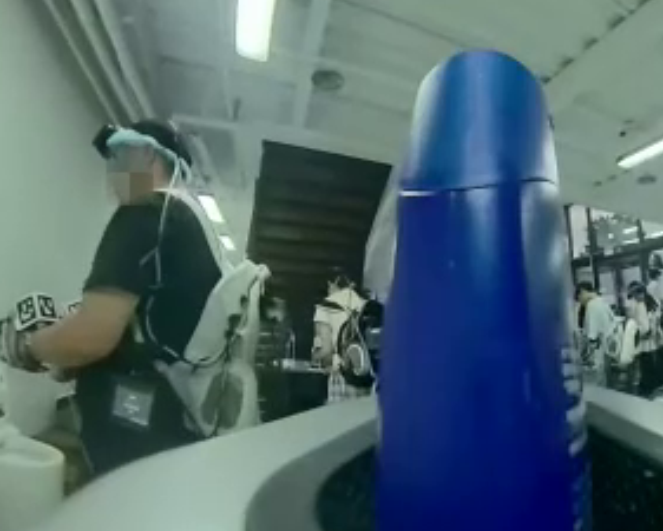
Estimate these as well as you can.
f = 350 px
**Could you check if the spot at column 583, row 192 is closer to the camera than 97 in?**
No

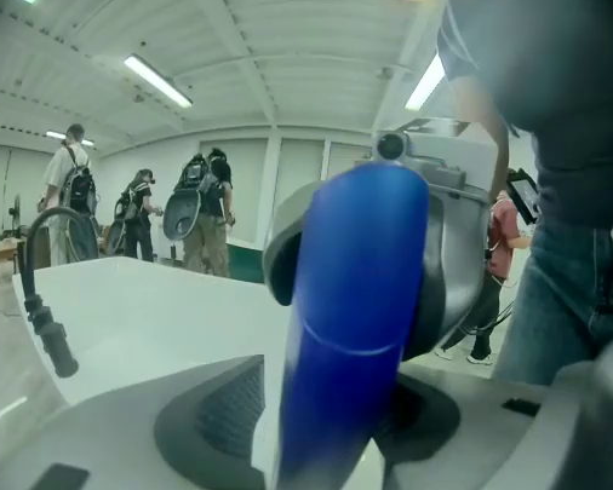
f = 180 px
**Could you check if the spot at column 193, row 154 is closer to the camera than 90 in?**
No

